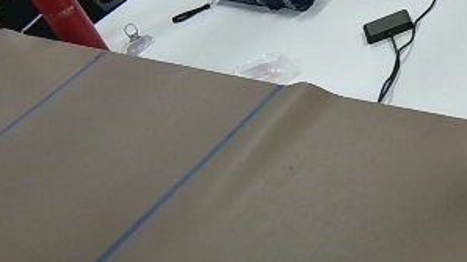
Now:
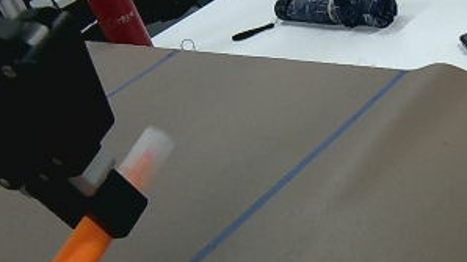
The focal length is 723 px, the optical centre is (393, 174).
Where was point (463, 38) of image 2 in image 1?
[365, 27]
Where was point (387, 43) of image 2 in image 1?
[302, 30]
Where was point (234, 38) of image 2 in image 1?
[174, 20]
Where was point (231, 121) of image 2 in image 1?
[133, 136]
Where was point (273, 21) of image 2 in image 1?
[209, 1]
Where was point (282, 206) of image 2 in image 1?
[155, 227]
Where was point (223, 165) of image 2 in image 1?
[118, 183]
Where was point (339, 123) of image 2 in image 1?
[215, 142]
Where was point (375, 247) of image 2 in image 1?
out of view
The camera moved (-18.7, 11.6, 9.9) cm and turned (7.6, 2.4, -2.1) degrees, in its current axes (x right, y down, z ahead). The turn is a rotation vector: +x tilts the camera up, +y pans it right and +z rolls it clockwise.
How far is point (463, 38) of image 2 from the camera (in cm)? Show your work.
Match in image 1: (365, 27)
Lens distortion: small
Without the rotation = (365, 27) rotated by (-7.6, -2.4, 2.1) degrees = (339, 123)
Disparity in x = 339 - 463 = -124 px
Pixels from centre = 339 - 393 = -54 px
Depth = (focal length · move right - pixels from centre · move ahead) / disparity = (723 · (-18.7) - (-54) · 9.9) / (-124) = (-13520.1 - (-534.6)) / (-124) = -12985.5 / (-124) = 104.7 cm
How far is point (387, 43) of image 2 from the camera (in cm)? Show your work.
Match in image 1: (302, 30)
Lens distortion: small
Without the rotation = (302, 30) rotated by (-7.6, -2.4, 2.1) degrees = (276, 123)
Disparity in x = 276 - 387 = -111 px
Pixels from centre = 276 - 393 = -117 px
Depth = (focal length · move right - pixels from centre · move ahead) / disparity = (723 · (-18.7) - (-117) · 9.9) / (-111) = (-13520.1 - (-1158.3)) / (-111) = -12361.8 / (-111) = 111.4 cm
